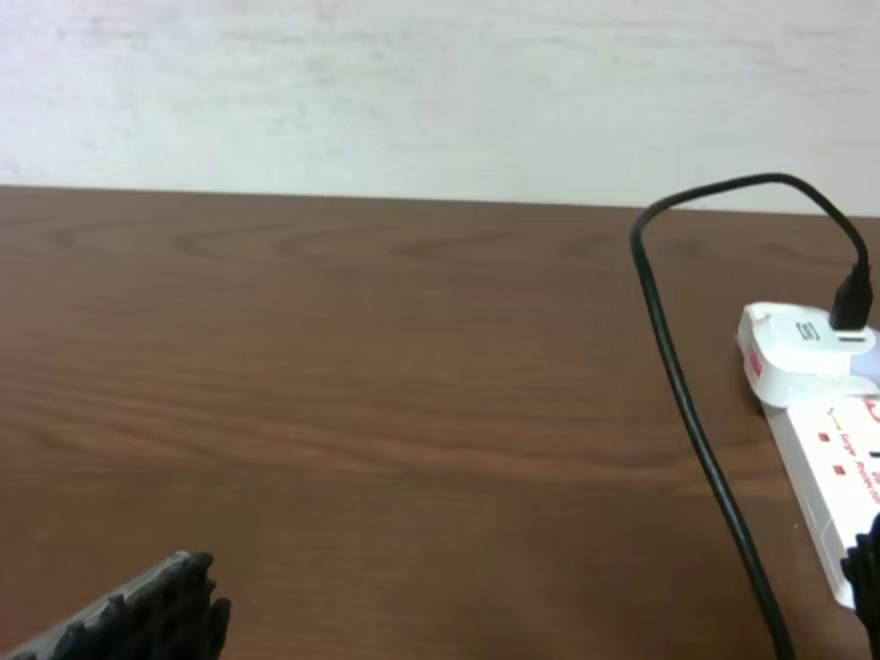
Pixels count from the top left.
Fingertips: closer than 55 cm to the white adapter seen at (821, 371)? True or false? true
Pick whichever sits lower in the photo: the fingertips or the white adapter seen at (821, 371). the fingertips
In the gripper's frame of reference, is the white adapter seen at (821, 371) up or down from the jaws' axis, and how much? 6.8 cm down
